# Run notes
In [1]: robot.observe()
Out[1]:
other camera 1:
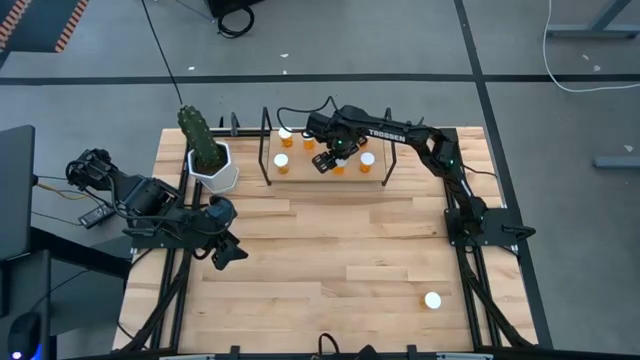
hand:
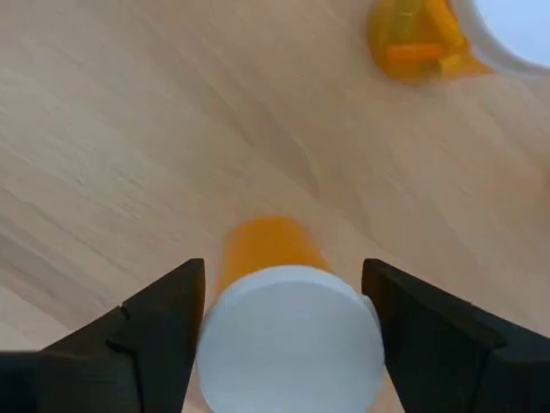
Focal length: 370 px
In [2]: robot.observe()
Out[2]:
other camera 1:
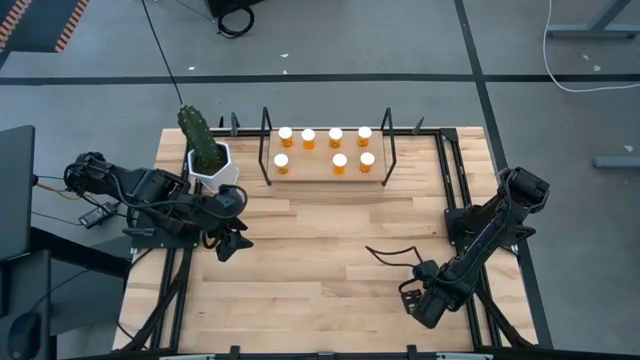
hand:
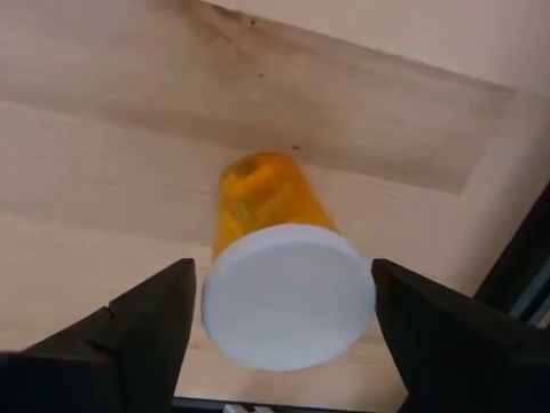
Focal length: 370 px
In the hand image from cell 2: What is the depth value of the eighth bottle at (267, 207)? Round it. 12 centimeters.
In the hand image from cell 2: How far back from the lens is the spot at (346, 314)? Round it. 9 centimeters.
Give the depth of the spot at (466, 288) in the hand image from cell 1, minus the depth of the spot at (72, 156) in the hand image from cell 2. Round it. 3 centimeters.
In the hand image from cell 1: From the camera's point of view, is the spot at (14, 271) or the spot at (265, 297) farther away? The spot at (14, 271).
